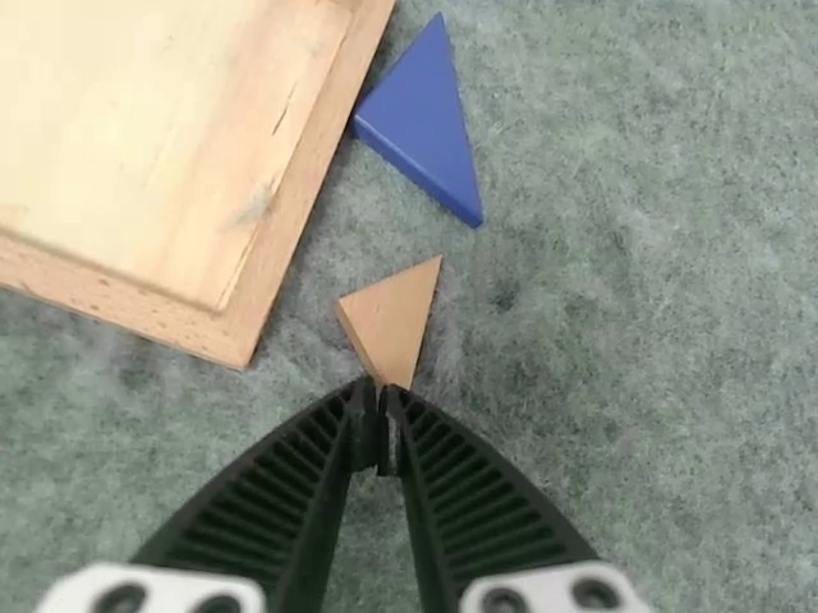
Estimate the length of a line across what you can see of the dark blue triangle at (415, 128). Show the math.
Real size ≈ 3.3 cm
Edges: (360, 139), (464, 119)
Apparent size = √((464 - 360)² + (139 - 119)²) = 106 px
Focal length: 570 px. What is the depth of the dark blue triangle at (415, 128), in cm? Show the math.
Distance = focal length × real size / apparent size = 570 × 3.3 / 106 = 17.7 cm
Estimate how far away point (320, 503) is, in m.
0.092
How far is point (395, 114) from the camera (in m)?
0.167
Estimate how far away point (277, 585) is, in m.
0.074
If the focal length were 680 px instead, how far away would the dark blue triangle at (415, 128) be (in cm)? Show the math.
Distance = focal length × real size / apparent size = 680 × 3.3 / 106 = 21.2 cm
